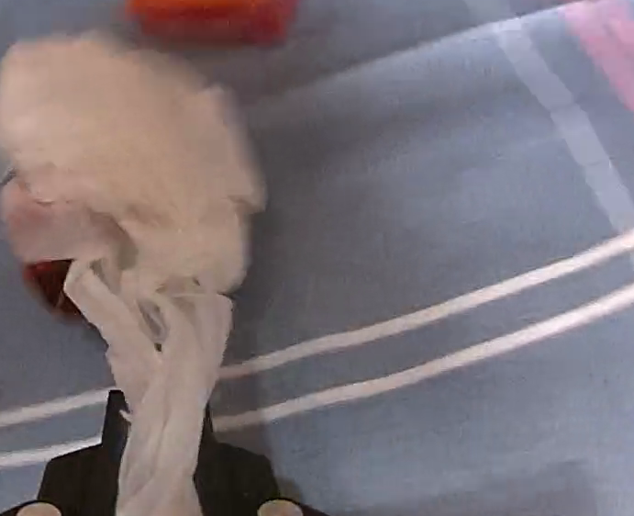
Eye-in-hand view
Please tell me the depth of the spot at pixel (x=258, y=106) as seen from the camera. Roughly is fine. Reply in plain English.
It's about 18cm away.
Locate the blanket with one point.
(x=491, y=184)
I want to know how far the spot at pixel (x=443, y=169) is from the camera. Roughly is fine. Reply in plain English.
It's 16cm away.
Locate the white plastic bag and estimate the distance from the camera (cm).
(x=124, y=165), 11cm
